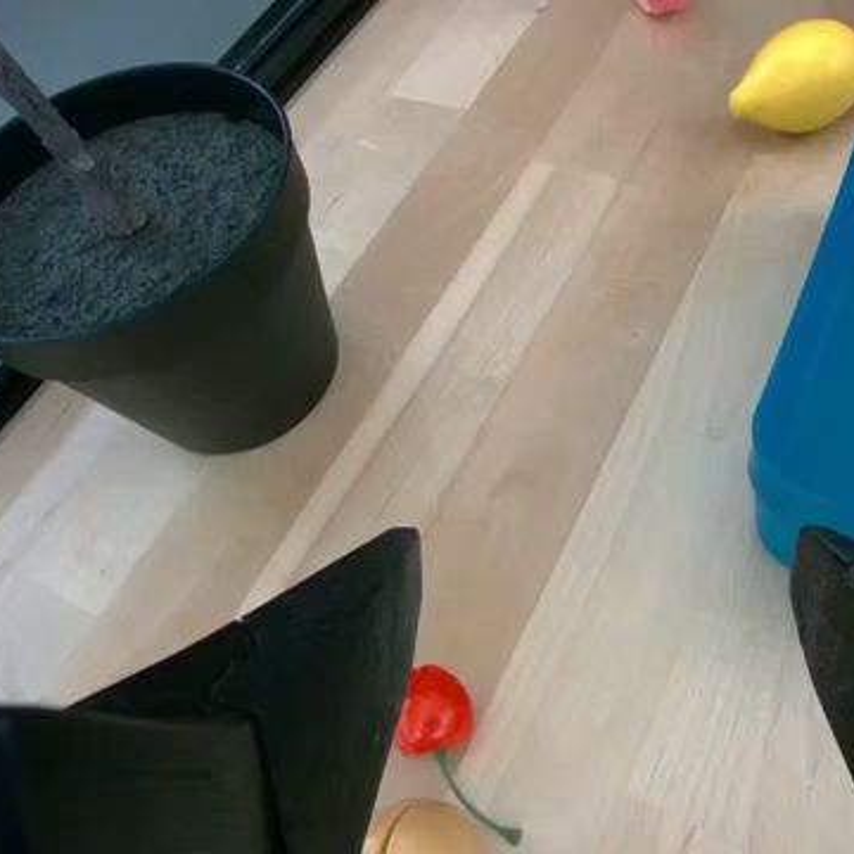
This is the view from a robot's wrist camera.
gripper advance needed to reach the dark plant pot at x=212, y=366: 13.6 cm
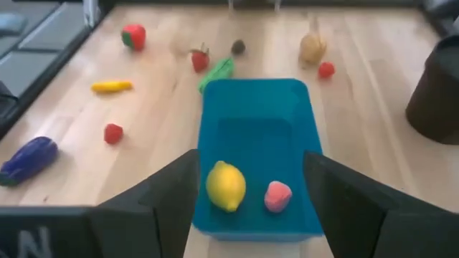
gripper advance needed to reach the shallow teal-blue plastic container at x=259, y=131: 21.4 cm
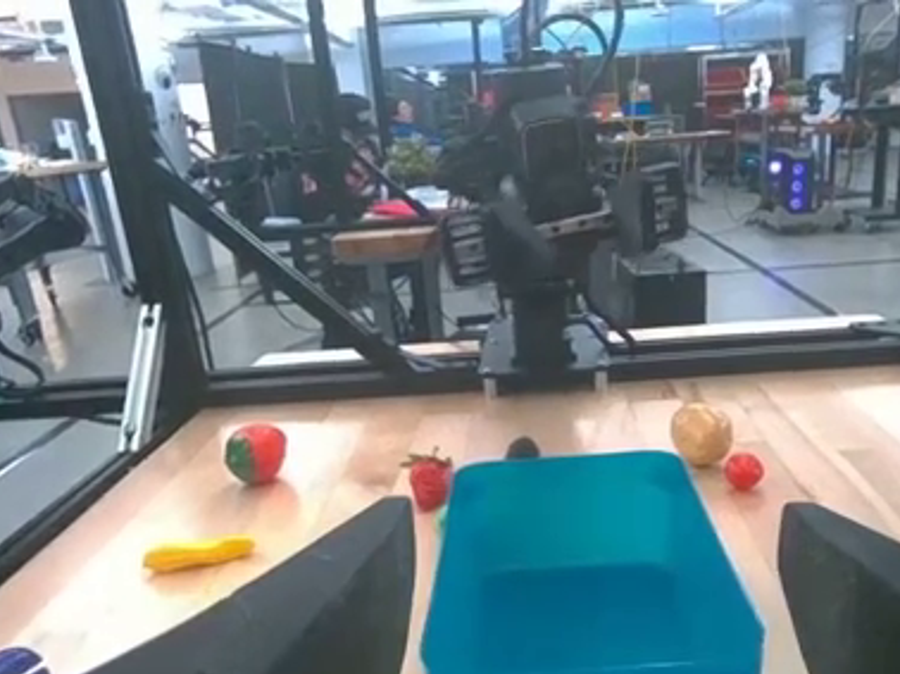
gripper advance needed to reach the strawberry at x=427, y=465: 40.1 cm
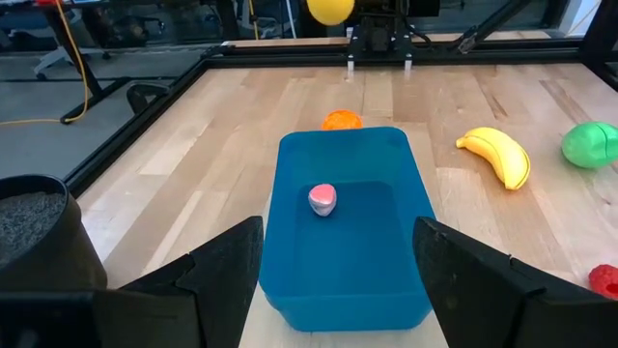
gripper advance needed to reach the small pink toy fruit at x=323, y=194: 19.1 cm
